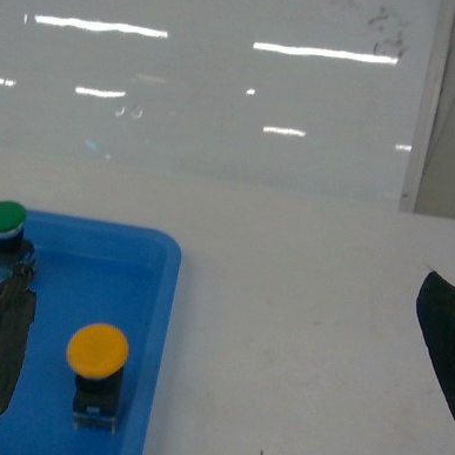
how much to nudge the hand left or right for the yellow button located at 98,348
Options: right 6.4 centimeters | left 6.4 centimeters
left 6.4 centimeters

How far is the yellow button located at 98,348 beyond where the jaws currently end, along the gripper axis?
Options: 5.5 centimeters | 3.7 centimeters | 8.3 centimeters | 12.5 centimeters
12.5 centimeters

